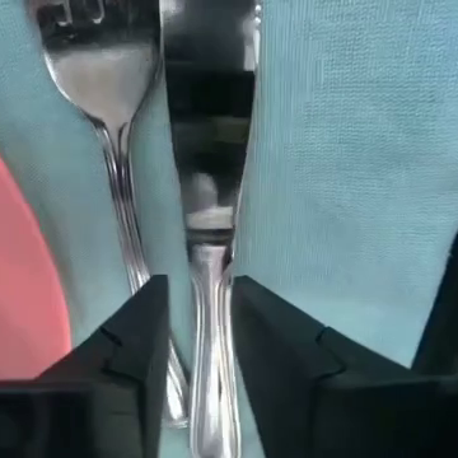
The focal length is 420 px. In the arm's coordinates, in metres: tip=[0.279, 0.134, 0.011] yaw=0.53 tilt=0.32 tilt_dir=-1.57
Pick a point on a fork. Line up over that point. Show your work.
Fork: pixel (97, 76)
Going straight down, the gripper lands at: (211, 293)
Gap right in the picture ~ -0.025 m
Gap up in the picture ~ 0.055 m
Picture right, in the arm's axes = (cos(yaw), sin(yaw)) = (cos(0.53), sin(0.53)) = (0.863, 0.506)
Picture up, in the arm's axes = (-sin(yaw), cos(yaw)) = (-0.506, 0.863)
Move = gap right * picture right + gap up * picture up = -0.025 * (0.863, 0.506) + 0.055 * (-0.506, 0.863) = (-0.049, 0.035) m
Goal = tip + move = (0.279, 0.134) + (-0.049, 0.035) = (0.230, 0.169) m
Distance to move = sqrt((-0.049)**2 + 0.035**2) = 0.060 m
Already lined up (within 0.02 m)? 0.060 >= 0.02, so no
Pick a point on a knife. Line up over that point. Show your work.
Knife: pixel (204, 242)
Going straight down, the gripper lands at: (211, 293)
Gap right in the picture ~ -0.003 m
Gap up in the picture ~ 0.016 m
Picture right, in the arm's axes = (cos(yaw), sin(yaw)) = (cos(0.53), sin(0.53)) = (0.863, 0.506)
Picture up, in the arm's axes = (-sin(yaw), cos(yaw)) = (-0.506, 0.863)
Move = gap right * picture right + gap up * picture up = -0.003 * (0.863, 0.506) + 0.016 * (-0.506, 0.863) = (-0.011, 0.012) m
Goal = tip + move = (0.279, 0.134) + (-0.011, 0.012) = (0.268, 0.146) m
Distance to move = sqrt((-0.011)**2 + 0.012**2) = 0.016 m
Already lined up (within 0.02 m)? 0.016 < 0.02, so yes
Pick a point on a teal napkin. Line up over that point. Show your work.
Teal napkin: pixel (363, 166)
Going straight down, the gripper lands at: (211, 293)
Gap right in the picture ~ 0.032 m
Gap up in the picture ~ 0.035 m
Picture right, in the arm's axes = (cos(yaw), sin(yaw)) = (cos(0.53), sin(0.53)) = (0.863, 0.506)
Picture up, in the arm's axes = (-sin(yaw), cos(yaw)) = (-0.506, 0.863)
Move = gap right * picture right + gap up * picture up = 0.032 * (0.863, 0.506) + 0.035 * (-0.506, 0.863) = (0.010, 0.046) m
Goal = tip + move = (0.279, 0.134) + (0.010, 0.046) = (0.289, 0.180) m
Distance to move = sqrt(0.010**2 + 0.046**2) = 0.047 m
Already lined up (within 0.02 m)? 0.047 >= 0.02, so no
